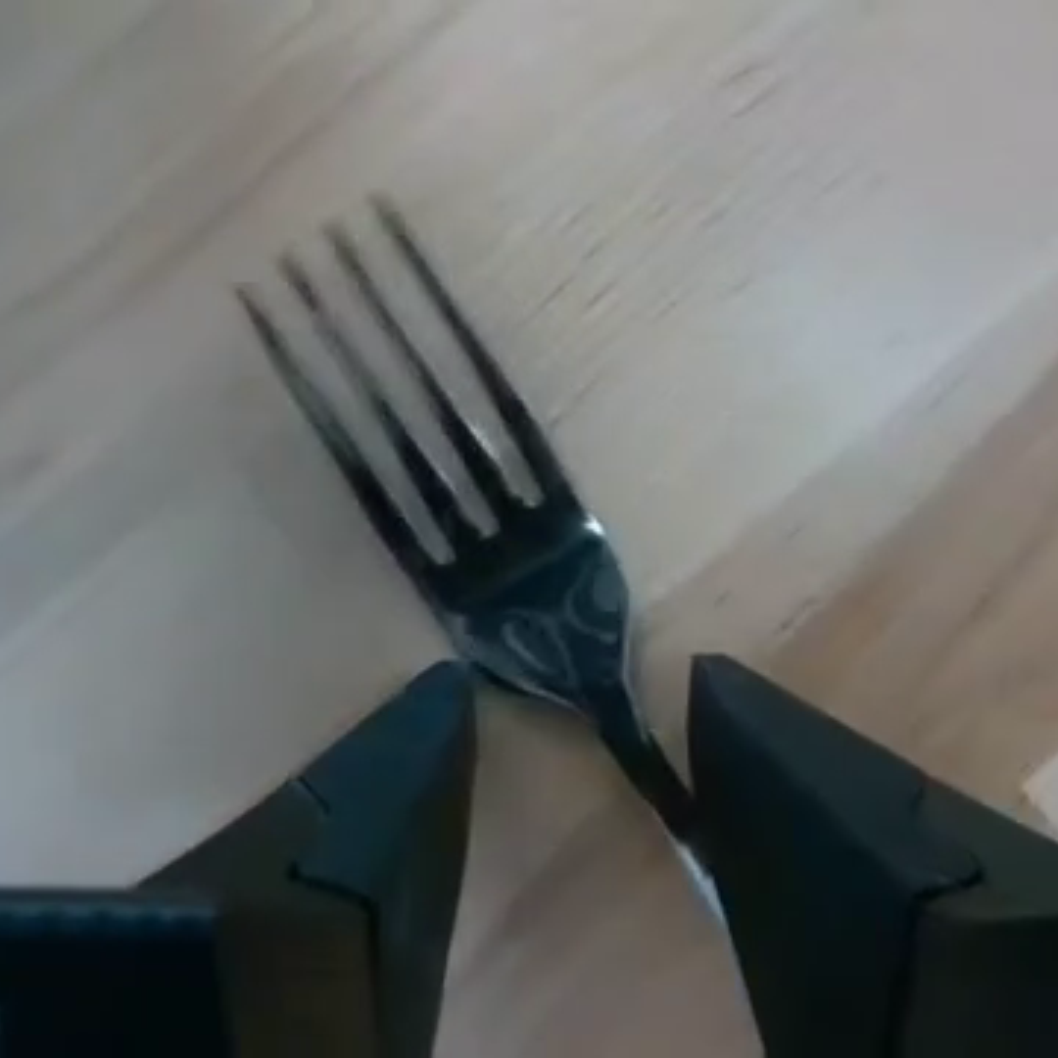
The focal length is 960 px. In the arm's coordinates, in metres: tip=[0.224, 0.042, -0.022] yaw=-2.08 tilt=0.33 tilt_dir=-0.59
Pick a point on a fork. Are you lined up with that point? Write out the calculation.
Fork: pixel (521, 589)
Going straight down, the gripper lands at: (593, 703)
Offset right in the picture ≈ -0.008 m
Offset up in the picture ≈ 0.014 m
Picture right, in the arm's axes = (cos(yaw), sin(yaw)) = (cos(-2.08), sin(-2.08)) = (-0.487, -0.873)
Picture up, in the arm's axes = (-sin(yaw), cos(yaw)) = (0.873, -0.487)
Move = offset right · picture right + offset up · picture up = -0.008 · (-0.487, -0.873) + 0.014 · (0.873, -0.487) = (0.016, 0.000) m
Goal = tip + move = (0.224, 0.042) + (0.016, 0.000) = (0.240, 0.042) m
Distance to move = √(0.016² + 0.000²) = 0.016 m
Lined up (within 0.02 m)? 0.016 < 0.02, so yes
